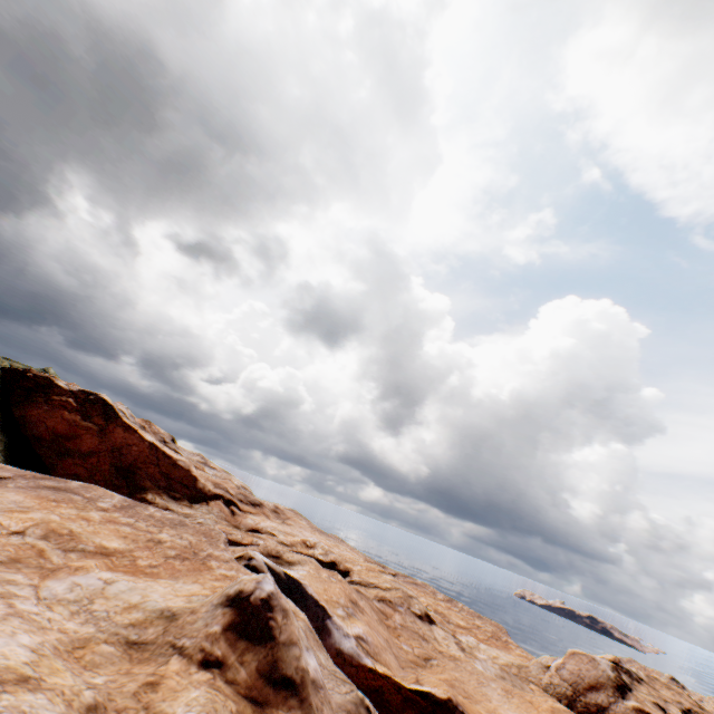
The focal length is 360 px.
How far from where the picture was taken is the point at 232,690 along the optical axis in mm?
11820

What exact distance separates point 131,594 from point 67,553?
458 cm

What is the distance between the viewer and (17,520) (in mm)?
18078

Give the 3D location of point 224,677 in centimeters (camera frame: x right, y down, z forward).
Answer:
(-450, 1093, 1216)

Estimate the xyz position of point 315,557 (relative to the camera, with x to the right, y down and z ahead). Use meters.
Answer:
(-4.16, 19.93, 35.53)

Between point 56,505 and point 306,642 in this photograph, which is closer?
point 306,642

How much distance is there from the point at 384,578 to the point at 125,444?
30.0 metres

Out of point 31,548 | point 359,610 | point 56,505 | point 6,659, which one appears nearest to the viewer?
point 6,659

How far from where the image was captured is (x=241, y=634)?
13.8m

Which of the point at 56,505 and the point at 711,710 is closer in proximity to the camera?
the point at 56,505

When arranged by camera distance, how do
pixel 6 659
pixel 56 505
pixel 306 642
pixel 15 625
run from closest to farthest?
1. pixel 6 659
2. pixel 15 625
3. pixel 306 642
4. pixel 56 505

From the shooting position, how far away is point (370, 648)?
21.1 m

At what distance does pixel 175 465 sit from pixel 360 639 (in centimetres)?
2850

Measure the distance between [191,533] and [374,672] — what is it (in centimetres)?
1360

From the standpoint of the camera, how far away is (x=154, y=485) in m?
38.0

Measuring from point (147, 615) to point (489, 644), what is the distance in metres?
46.9

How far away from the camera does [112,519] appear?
71.2 ft

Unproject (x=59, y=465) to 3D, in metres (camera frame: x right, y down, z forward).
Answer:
(-28.34, 10.37, 34.03)

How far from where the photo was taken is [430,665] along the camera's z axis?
2564cm

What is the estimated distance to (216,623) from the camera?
547 inches

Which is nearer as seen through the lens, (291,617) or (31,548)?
(291,617)

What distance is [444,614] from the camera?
157 feet

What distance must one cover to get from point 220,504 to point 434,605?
32593mm
